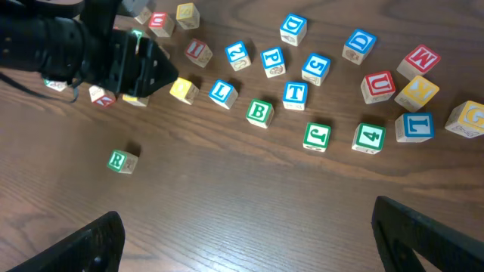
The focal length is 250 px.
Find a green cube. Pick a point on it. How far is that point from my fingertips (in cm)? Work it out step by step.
Where the fingertips would meet: pixel (239, 224), depth: about 9.5 cm
Green cube: pixel (368, 139), depth: about 30.1 cm
Ahead = object depth - fingertip depth = 30.1 - 9.5 = 20.6 cm
Right of the fingertips: about 15.9 cm
Down from the fingertips: about -2.9 cm
Straight-line distance = sqrt(ahead^2 + right^2 + down^2) = sqrt(20.6^2 + 15.9^2 + (-2.9)^2) = 26.2 cm
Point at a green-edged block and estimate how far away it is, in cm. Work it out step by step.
Position in the image: (259, 114)
Edges: (248, 108), (272, 118)
Span in the image = sqrt((272 - 248)^2 + (118 - 108)^2) = 26 px
Physical span: about 3.7 cm
Depth = focal length * physical span / span in the image = 250 * 3.7 / 26 = 35.6 cm
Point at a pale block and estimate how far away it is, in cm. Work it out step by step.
Position in the image: (293, 29)
Edges: (282, 24), (304, 35)
Span in the image = sqrt((304 - 282)^2 + (35 - 24)^2) = 25 px
Physical span: about 3.8 cm
Depth = focal length * physical span / span in the image = 250 * 3.8 / 25 = 38.0 cm
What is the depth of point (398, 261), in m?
0.081
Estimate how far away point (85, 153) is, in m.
0.449
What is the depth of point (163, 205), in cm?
38.4
